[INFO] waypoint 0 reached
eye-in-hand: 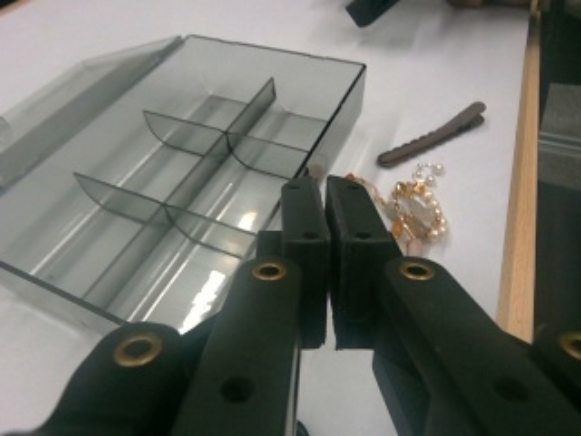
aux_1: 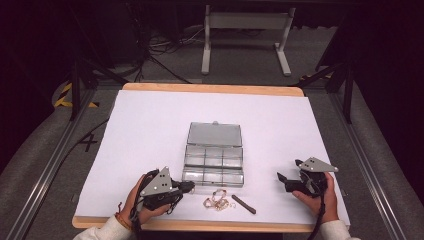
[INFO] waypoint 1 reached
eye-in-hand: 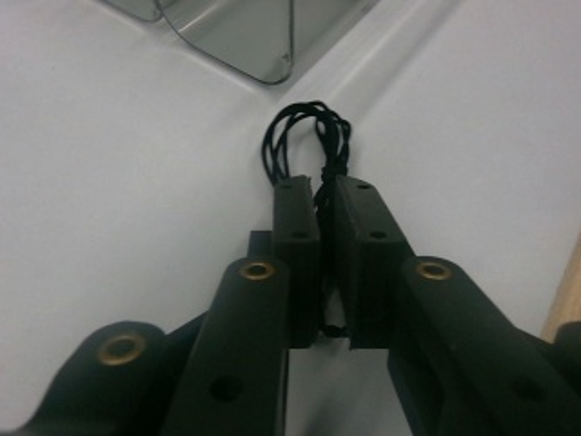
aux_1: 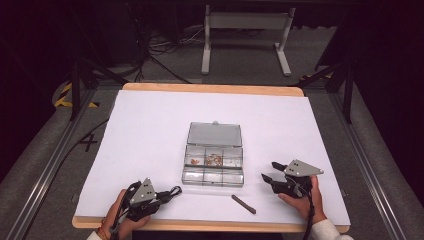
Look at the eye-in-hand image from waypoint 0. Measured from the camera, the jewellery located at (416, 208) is 21 cm away.
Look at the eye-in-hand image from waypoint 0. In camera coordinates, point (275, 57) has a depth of 24 cm.
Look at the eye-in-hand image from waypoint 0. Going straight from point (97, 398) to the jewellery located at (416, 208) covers 18 cm.
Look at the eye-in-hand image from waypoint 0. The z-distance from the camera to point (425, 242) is 19 cm.
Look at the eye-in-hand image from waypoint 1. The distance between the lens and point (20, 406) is 9 cm.
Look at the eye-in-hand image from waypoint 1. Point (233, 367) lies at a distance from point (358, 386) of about 5 cm.
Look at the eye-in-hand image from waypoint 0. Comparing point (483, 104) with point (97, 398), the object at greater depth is point (483, 104).
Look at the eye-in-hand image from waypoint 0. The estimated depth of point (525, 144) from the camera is 24 cm.
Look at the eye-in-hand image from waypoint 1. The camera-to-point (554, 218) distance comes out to 11 cm.
